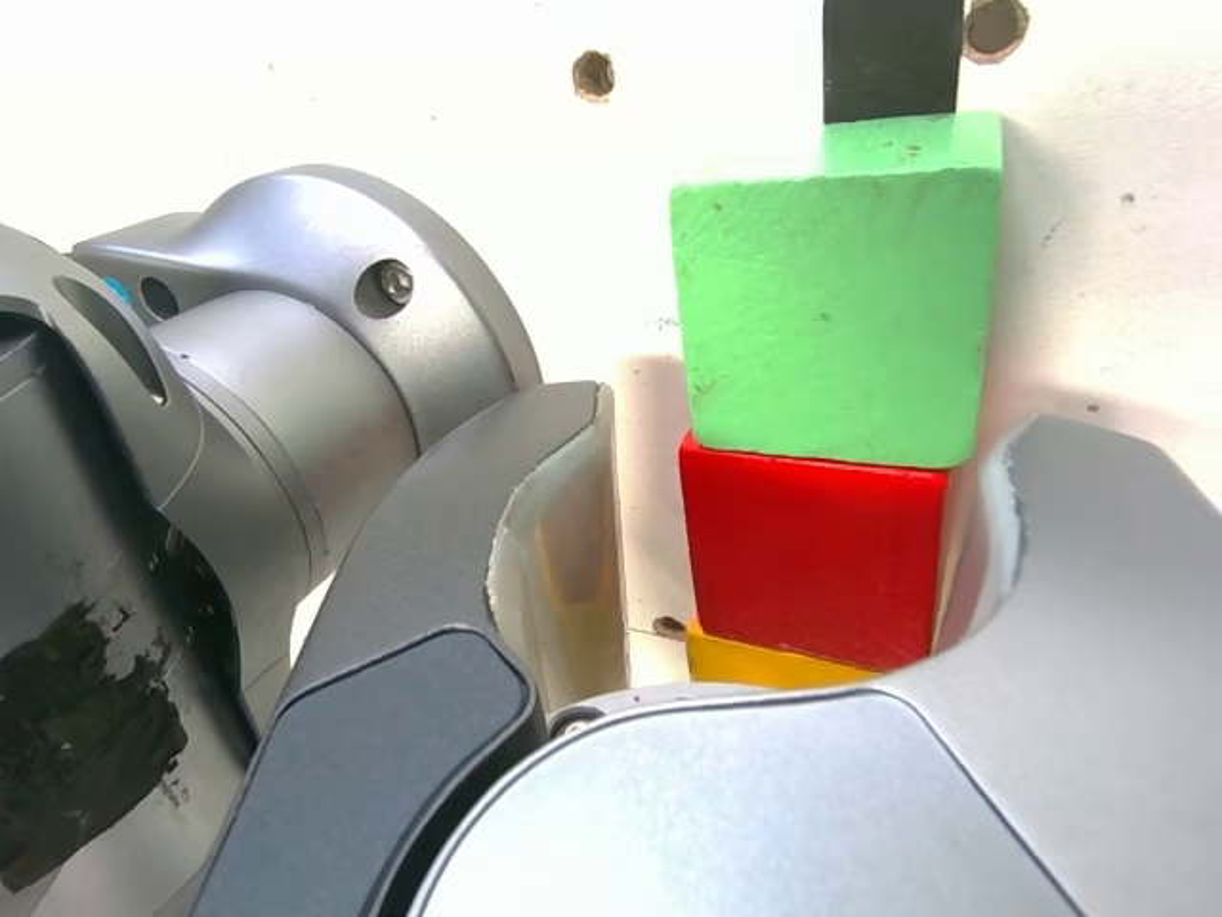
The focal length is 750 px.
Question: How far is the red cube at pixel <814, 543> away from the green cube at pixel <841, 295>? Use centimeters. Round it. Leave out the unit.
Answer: 4

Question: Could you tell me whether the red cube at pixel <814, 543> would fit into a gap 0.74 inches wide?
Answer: No.

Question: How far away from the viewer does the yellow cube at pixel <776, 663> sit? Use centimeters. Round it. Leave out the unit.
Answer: 13

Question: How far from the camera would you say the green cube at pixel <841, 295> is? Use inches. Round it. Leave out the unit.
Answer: 4

